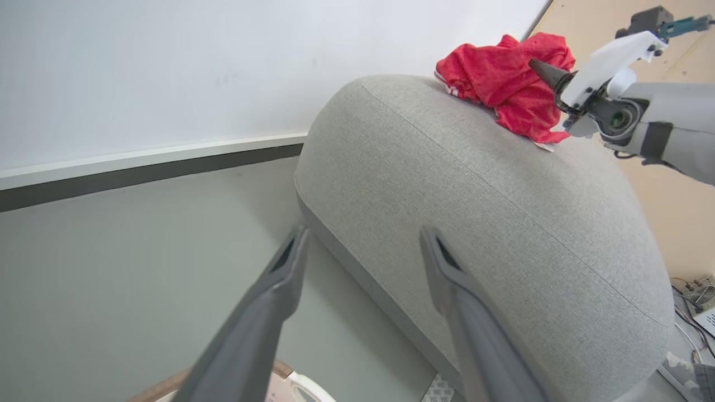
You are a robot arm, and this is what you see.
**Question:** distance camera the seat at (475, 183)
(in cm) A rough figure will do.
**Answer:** 32 cm

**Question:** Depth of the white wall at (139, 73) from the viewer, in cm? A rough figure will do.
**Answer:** 39 cm

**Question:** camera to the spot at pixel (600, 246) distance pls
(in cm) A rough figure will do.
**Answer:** 29 cm

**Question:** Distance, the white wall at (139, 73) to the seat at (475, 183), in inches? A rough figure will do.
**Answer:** 20 in

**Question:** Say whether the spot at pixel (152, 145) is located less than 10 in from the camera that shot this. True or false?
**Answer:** false

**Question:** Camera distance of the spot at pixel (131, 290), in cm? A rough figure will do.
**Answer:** 38 cm

